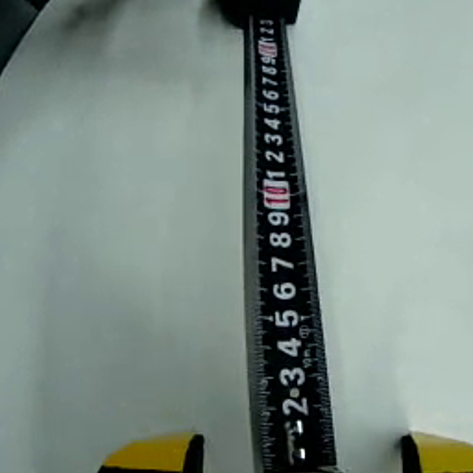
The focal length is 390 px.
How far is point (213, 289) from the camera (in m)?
0.149
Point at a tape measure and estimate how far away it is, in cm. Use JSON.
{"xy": [289, 364], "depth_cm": 12.3}
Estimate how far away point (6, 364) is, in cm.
13.6
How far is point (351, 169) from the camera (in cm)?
17.1
